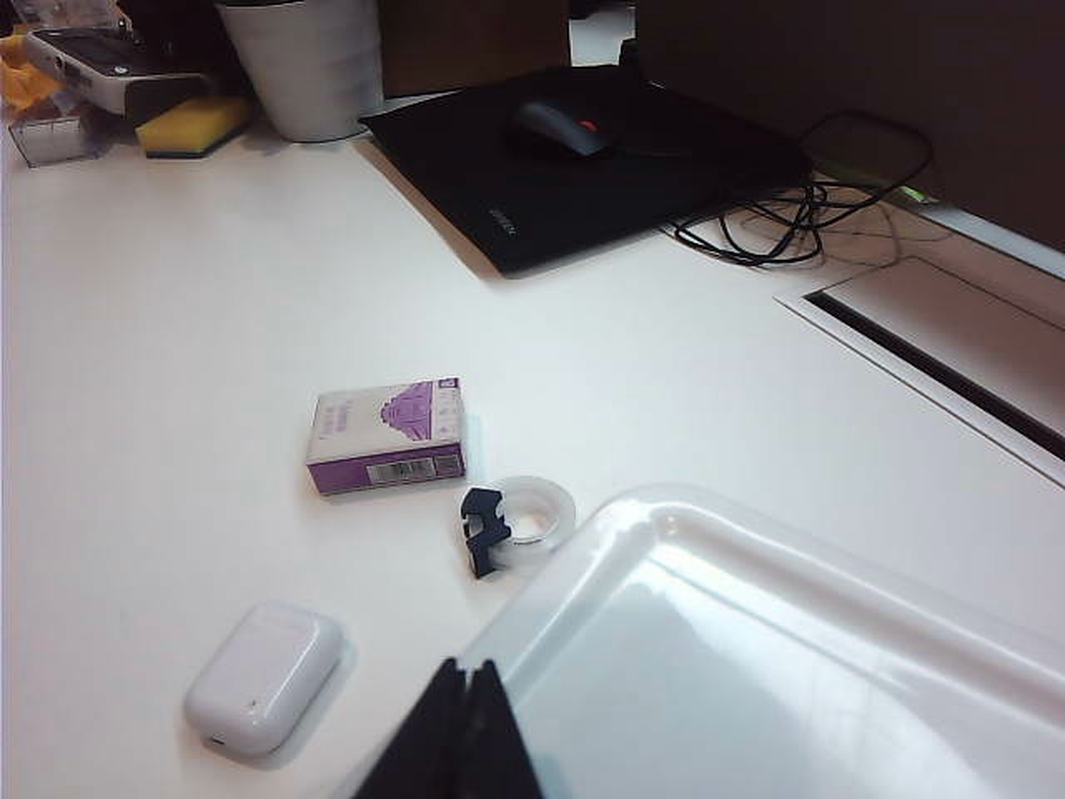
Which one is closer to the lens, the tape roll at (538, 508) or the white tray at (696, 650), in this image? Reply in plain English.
The white tray is closer.
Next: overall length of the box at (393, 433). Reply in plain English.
Around 7.3cm long.
